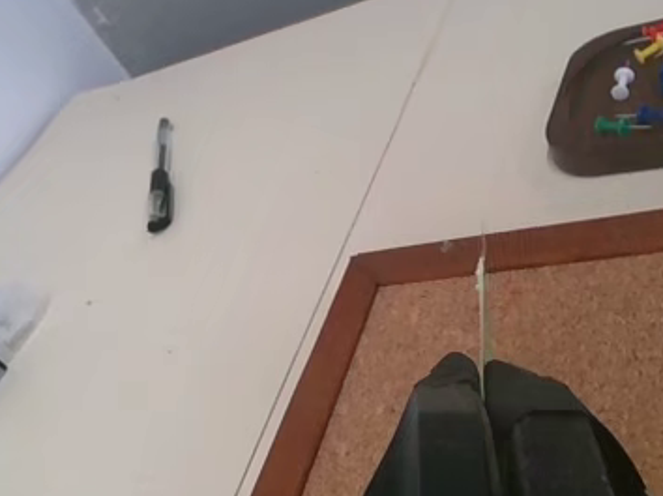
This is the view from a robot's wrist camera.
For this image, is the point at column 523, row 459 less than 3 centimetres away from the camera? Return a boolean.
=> False
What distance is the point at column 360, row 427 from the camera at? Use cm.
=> Roughly 23.2 centimetres.
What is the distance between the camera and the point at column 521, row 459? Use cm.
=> Roughly 6.5 centimetres.
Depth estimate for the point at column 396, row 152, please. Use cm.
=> Roughly 37.4 centimetres.
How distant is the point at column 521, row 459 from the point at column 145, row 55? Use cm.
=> Roughly 85.0 centimetres.
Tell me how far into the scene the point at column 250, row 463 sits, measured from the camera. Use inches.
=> Roughly 10.3 inches.
